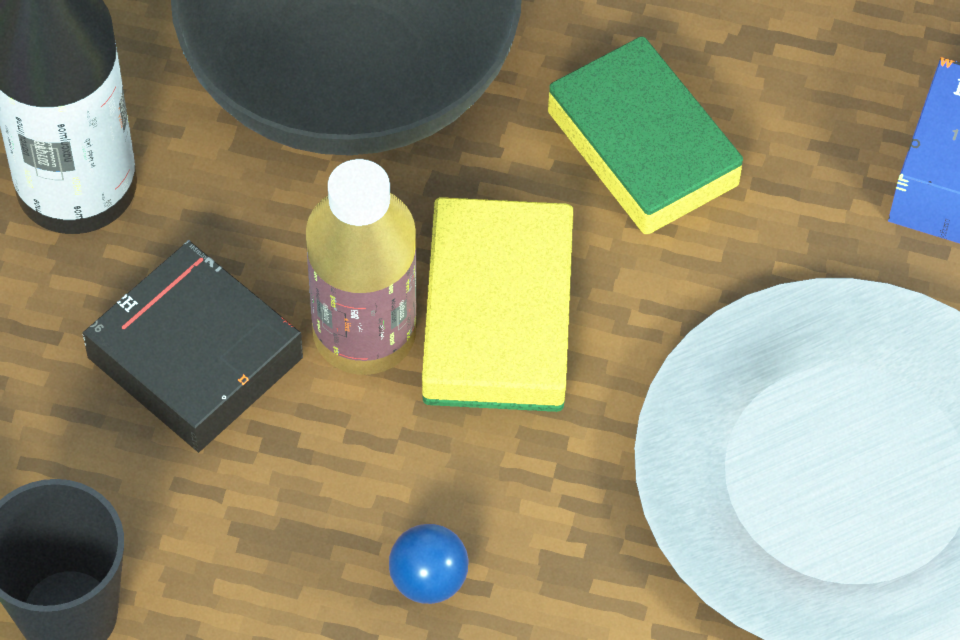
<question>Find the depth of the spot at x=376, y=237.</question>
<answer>1.43 m</answer>
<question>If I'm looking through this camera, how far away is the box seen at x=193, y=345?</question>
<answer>1.50 m</answer>
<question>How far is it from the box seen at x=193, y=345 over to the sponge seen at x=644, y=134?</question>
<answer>0.27 m</answer>
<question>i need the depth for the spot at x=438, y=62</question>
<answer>1.62 m</answer>
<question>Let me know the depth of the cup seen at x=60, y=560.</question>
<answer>1.46 m</answer>
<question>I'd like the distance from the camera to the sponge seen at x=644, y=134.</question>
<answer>1.58 m</answer>
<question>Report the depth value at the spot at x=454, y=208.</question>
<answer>1.55 m</answer>
